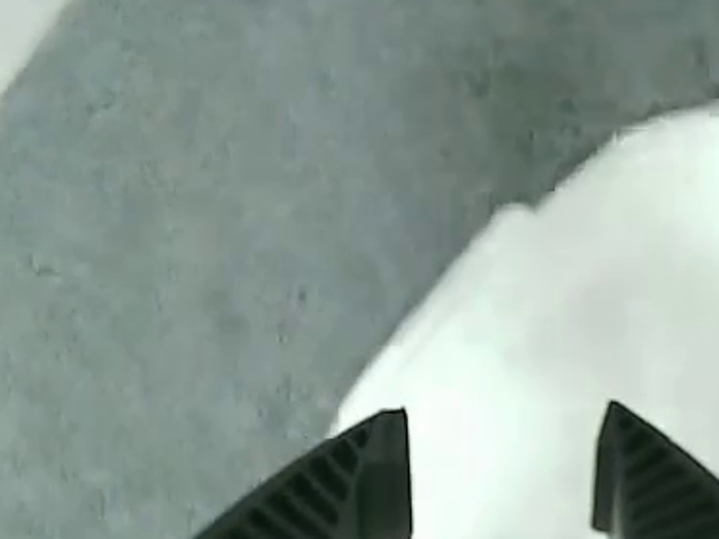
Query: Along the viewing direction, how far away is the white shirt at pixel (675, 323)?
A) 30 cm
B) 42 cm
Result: A
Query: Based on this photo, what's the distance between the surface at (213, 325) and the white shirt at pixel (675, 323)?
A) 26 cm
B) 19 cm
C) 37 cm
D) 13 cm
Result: B
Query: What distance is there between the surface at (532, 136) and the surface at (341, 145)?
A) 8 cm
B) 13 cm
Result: A
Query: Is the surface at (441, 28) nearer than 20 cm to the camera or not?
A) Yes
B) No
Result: B
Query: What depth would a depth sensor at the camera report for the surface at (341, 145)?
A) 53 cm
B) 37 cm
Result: B
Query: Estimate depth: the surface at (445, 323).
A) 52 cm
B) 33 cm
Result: B
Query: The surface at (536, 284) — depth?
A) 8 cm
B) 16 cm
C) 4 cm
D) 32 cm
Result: D
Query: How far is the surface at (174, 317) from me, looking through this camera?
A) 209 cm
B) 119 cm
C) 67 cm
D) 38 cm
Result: D
